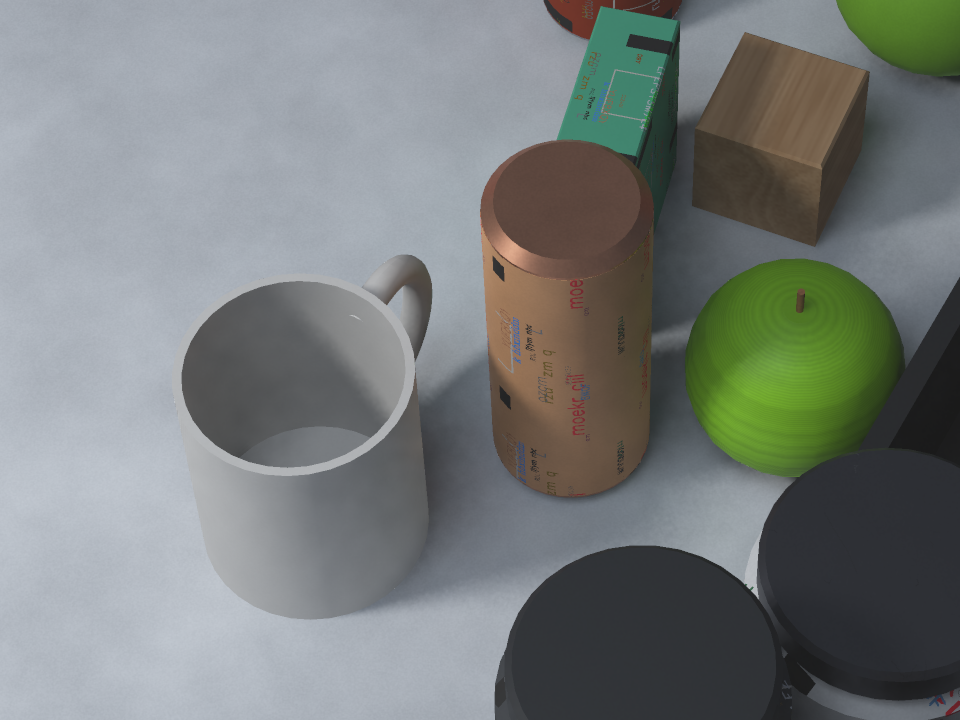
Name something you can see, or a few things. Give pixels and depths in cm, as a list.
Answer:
- block (779, 138): 106.3 cm

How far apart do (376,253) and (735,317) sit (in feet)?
0.51

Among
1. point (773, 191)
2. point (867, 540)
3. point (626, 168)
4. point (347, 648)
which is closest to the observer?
point (867, 540)

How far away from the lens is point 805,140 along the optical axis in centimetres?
106.2

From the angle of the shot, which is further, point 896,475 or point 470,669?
point 470,669

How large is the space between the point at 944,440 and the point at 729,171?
0.12m

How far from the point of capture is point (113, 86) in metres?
1.15

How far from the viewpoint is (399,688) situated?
1.00m

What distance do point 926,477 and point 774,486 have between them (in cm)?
14.5

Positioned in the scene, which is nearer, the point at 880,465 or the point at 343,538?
the point at 880,465

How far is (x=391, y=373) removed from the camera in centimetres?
100.1

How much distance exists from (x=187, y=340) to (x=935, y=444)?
0.25 m

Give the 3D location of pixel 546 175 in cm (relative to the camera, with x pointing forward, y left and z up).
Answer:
(94.8, -2.0, 5.6)

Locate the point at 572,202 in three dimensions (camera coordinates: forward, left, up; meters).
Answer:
(0.942, -0.028, 0.048)

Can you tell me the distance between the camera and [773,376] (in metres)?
0.99

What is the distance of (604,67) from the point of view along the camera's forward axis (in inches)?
41.01

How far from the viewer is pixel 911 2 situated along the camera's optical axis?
108.5 centimetres

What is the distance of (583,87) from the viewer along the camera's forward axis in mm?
1037
